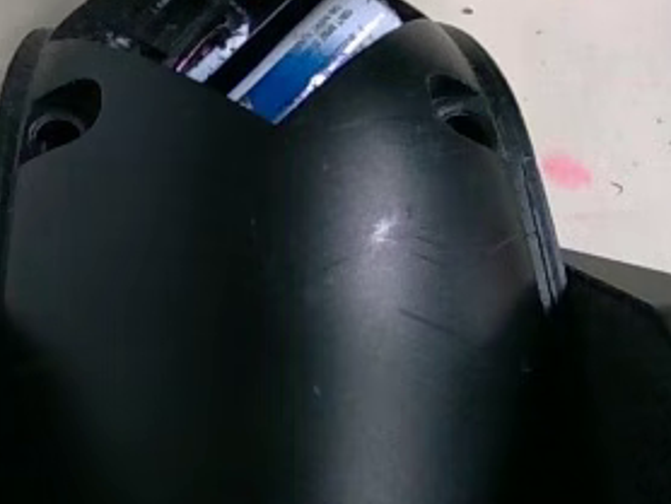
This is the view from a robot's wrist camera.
Prompt: How far does the spot at (394, 247) lie from the point of view of this shot? I need it in centimetres. A rough figure will do. Digits only.
Response: 9

Prompt: How far does the spot at (372, 406) lie from the point of view of this shot? I need it in centimetres. A rough figure will do. Digits only.
Response: 8

Prompt: How far does the spot at (314, 312) lie from the point of view of this shot? I need it in centimetres. A rough figure will do. Digits only.
Response: 8

Prompt: How far does the spot at (348, 131) lie from the point of view of this shot? I need it in centimetres. A rough figure will do. Digits only.
Response: 9

Prompt: How far does the spot at (170, 355) lie from the point of view of this shot? I need it in centimetres. A rough figure will do. Digits only.
Response: 8

Prompt: How far does the spot at (187, 377) lie from the point of view of this shot? I need it in centimetres. A rough figure will do. Digits only.
Response: 8

Prompt: Under 5 cm from the camera, the spot at (401, 59)? Return a boolean.
Response: False

Prompt: I want to know how far the spot at (372, 406) is from the spot at (314, 312). I need it in centimetres. A rough figure will do. Digits only.
Response: 1

